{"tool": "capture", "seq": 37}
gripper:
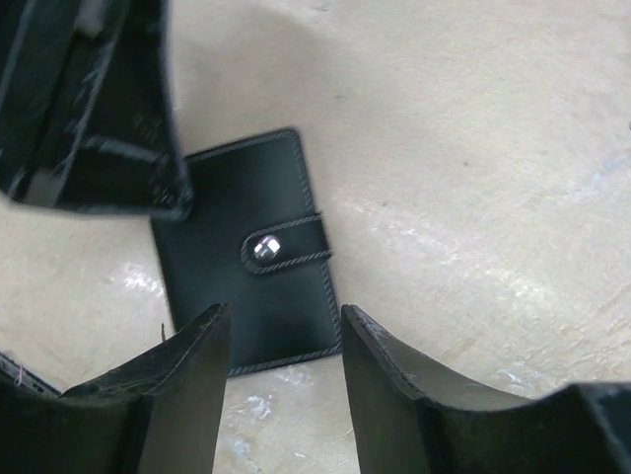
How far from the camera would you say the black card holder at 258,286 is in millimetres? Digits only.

199

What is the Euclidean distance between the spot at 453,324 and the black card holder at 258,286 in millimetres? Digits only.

94

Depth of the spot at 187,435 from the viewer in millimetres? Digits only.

83

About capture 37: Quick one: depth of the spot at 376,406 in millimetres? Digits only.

88

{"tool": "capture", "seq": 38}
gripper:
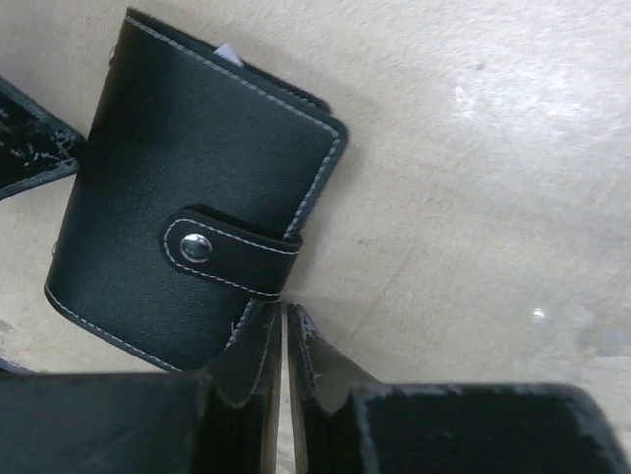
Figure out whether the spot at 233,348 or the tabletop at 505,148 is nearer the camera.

spot at 233,348

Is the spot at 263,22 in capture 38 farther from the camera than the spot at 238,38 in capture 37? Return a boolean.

false

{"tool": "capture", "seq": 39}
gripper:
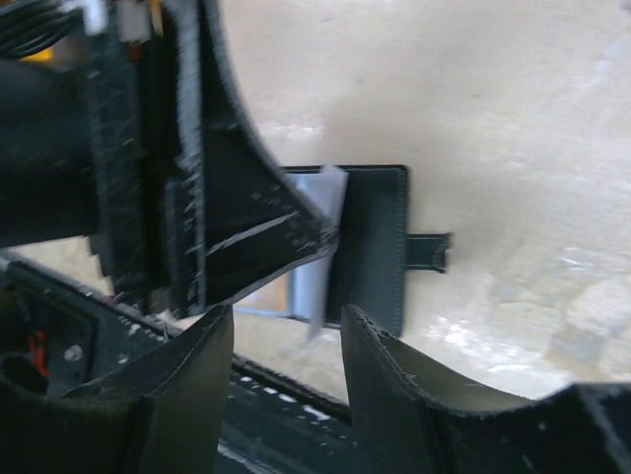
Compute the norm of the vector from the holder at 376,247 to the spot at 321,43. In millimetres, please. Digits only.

132

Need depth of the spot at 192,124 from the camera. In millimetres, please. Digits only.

117

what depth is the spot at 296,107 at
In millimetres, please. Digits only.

280

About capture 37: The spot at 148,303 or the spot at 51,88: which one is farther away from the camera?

spot at 148,303

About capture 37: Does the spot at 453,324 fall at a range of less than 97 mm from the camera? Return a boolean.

false

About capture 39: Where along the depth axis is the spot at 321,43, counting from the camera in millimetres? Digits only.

270

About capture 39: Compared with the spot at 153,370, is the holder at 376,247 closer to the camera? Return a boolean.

false

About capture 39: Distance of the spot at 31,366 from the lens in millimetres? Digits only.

400

